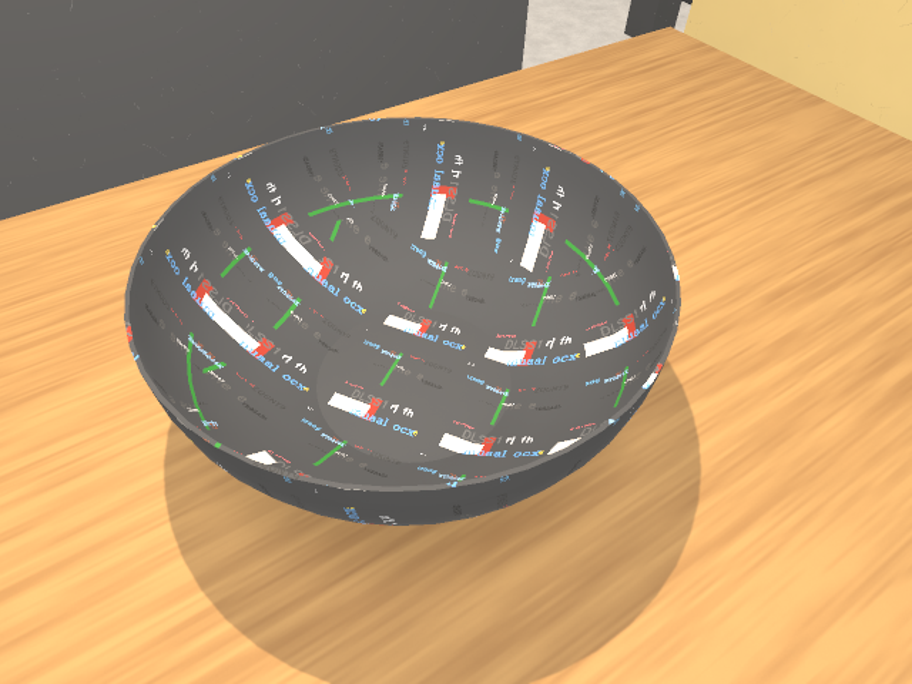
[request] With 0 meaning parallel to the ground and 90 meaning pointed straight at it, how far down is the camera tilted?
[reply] 48°
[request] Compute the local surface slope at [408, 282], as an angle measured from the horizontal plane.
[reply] 32°
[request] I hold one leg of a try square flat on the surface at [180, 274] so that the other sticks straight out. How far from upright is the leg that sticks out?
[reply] 74°
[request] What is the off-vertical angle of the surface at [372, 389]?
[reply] 90°
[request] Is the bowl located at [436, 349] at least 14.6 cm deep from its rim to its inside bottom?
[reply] No
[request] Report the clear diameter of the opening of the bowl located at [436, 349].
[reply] 22.0 cm
